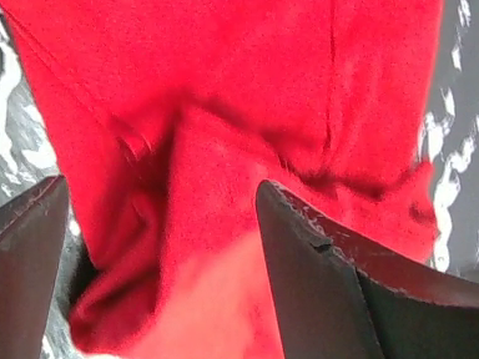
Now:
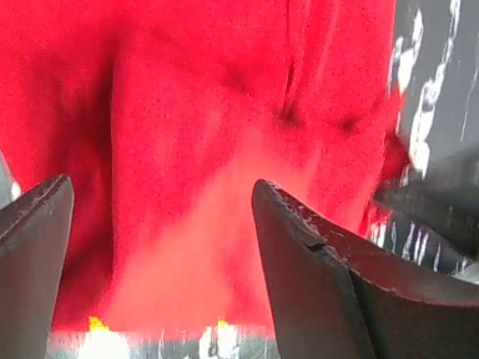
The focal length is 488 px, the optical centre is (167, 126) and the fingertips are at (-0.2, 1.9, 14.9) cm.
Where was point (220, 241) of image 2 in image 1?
[249, 289]
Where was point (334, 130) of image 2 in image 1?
[364, 196]
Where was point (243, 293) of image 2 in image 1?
[264, 338]
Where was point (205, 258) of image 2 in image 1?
[234, 303]
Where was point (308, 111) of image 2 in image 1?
[341, 177]
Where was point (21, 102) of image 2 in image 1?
[94, 160]
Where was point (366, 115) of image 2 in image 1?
[394, 185]
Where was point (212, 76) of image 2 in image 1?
[258, 141]
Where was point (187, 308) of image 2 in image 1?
[215, 346]
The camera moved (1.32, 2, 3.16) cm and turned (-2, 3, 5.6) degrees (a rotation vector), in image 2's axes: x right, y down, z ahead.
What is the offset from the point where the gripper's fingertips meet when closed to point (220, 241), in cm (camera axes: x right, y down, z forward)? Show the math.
Match in image 1: (249, 289)
Lens distortion: small
With the camera's turn undone = (249, 289) rotated by (2, -3, -5.6) degrees = (237, 262)
Shift in y = 262 - 241 = 21 px
Pixels from centre = 262 - 126 = 136 px
Depth = (focal length * move down - pixels from centre * move ahead) / shift = (488 * 2 - 136 * 3.16) / 21 = (976 - 429.76) / 21 = 546.24 / 21 = 26.0 cm
Right of the camera = (x - centre x) * depth / focal length = (220 - 167) * 26.0 / 488 = 2.8 cm
Down from the camera = (y - centre y) * depth / focal length = (241 - 126) * 26.0 / 488 = 6.1 cm
Offset = (right, down, depth) - fingertips = (2.8, 6.1, 26.0) - (-0.2, 1.9, 14.9) = (3.0, 4.2, 11.1) cm
Would closing now pinch that exact spot? no
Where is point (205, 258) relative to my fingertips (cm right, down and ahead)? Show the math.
Match in image 1: (234, 303)
Lens distortion: small
With the camera's turn undone = (234, 303) rotated by (2, -3, -5.6) degrees = (223, 277)
Shift in y = 277 - 258 = 19 px
Pixels from centre = 277 - 126 = 151 px
Depth = (focal length * move down - pixels from centre * move ahead) / shift = (488 * 2 - 151 * 3.16) / 19 = (976 - 477.16) / 19 = 498.84 / 19 = 26.3 cm
Right of the camera = (x - centre x) * depth / focal length = (205 - 167) * 26.3 / 488 = 2.0 cm
Down from the camera = (y - centre y) * depth / focal length = (258 - 126) * 26.3 / 488 = 7.1 cm
Offset = (right, down, depth) - fingertips = (2.0, 7.1, 26.3) - (-0.2, 1.9, 14.9) = (2.2, 5.2, 11.4) cm
Would closing now pinch that exact spot? no
